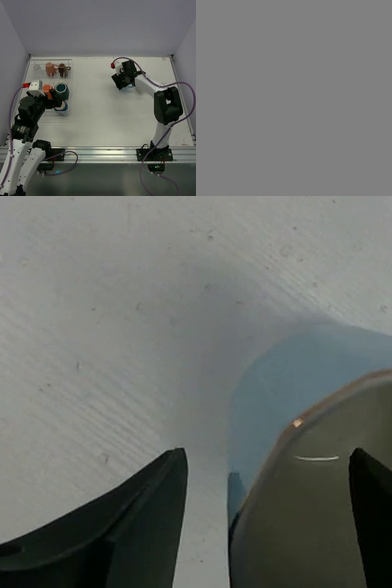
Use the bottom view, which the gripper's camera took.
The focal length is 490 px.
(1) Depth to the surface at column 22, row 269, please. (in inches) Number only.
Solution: 7.8
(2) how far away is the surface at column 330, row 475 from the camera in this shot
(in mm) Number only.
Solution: 197
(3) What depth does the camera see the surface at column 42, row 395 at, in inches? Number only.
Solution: 8.2
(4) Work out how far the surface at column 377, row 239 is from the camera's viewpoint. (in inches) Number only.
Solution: 7.2
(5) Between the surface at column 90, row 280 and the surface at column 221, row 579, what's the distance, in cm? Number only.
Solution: 14.0
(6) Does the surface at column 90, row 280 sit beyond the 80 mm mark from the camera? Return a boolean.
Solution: True
